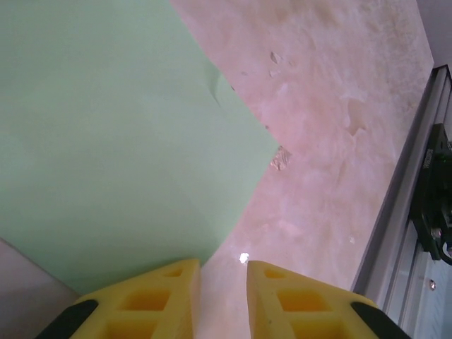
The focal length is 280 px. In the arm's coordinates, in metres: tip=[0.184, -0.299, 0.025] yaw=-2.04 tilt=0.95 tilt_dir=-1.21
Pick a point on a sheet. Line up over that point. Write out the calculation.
Sheet: pixel (121, 142)
Spot straight below the gripper: (197, 268)
Offset right in the picture ≈ -0.032 m
Offset up in the picture ≈ 0.042 m
Picture right, in the arm's axes = (cos(yaw), sin(yaw)) = (cos(-2.04), sin(-2.04)) = (-0.452, -0.892)
Picture up, in the arm's axes = (-sin(yaw), cos(yaw)) = (0.892, -0.452)
Move = offset right × picture right + offset up × picture up = -0.032 × (-0.452, -0.892) + 0.042 × (0.892, -0.452) = (0.052, 0.010) m
New position = tip + move = (0.184, -0.299) + (0.052, 0.010) = (0.236, -0.289) m
Distance to move = √(0.052² + 0.010²) = 0.053 m
Already lined up (within 0.02 m)? 0.053 ≥ 0.02, so no
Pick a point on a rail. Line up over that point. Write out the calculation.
Rail: pixel (395, 241)
Spot straight below the gripper: (197, 268)
Offset right in the picture ≈ 0.209 m
Offset up in the picture ≈ 0.004 m
Picture right, in the arm's axes = (cos(yaw), sin(yaw)) = (cos(-2.04), sin(-2.04)) = (-0.452, -0.892)
Picture up, in the arm's axes = (-sin(yaw), cos(yaw)) = (0.892, -0.452)
Move = offset right × picture right + offset up × picture up = 0.209 × (-0.452, -0.892) + 0.004 × (0.892, -0.452) = (-0.091, -0.188) m
New position = tip + move = (0.184, -0.299) + (-0.091, -0.188) = (0.093, -0.487) m
Distance to move = √((-0.091)² + (-0.188)²) = 0.209 m
Already lined up (within 0.02 m)? 0.209 ≥ 0.02, so no
